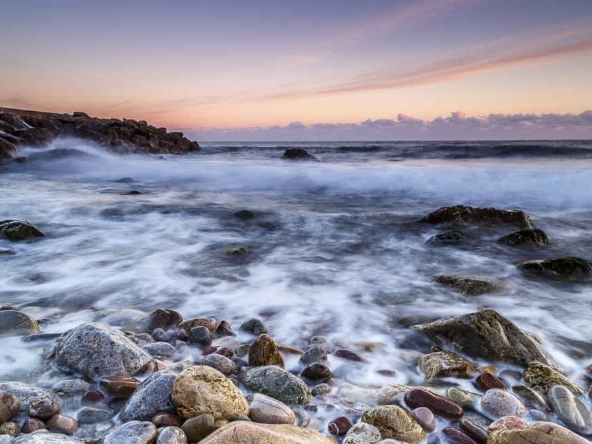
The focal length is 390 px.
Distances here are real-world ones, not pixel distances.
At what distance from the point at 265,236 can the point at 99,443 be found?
5037 mm

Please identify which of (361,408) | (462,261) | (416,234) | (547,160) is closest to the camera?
(361,408)

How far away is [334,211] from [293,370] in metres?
6.75

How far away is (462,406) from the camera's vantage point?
202 cm

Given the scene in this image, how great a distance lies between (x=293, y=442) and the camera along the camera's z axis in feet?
4.66

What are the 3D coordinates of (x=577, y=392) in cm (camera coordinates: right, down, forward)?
(159, 96, 216)

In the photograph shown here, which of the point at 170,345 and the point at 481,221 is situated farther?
the point at 481,221

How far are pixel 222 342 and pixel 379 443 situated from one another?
1.43 metres

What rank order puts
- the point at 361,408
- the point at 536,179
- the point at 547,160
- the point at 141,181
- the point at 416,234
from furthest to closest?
the point at 547,160 > the point at 141,181 > the point at 536,179 > the point at 416,234 > the point at 361,408

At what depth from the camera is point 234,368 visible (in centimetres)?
232

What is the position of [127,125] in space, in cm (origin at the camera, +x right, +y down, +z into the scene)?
(-1427, -818, 3303)

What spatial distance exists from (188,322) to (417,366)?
5.45ft

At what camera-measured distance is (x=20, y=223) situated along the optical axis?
226 inches

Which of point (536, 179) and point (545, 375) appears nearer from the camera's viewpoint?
point (545, 375)

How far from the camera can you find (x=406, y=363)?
2.57 m

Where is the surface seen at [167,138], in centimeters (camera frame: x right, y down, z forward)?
(-1225, -796, 3706)

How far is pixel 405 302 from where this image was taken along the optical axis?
3822 millimetres

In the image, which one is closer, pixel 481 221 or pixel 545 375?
pixel 545 375

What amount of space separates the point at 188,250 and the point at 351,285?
2.52 meters

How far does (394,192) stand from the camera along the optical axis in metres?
12.2

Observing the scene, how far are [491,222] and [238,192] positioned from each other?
8.09 meters

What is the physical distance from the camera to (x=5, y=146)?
14823 mm

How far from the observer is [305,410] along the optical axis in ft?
6.54
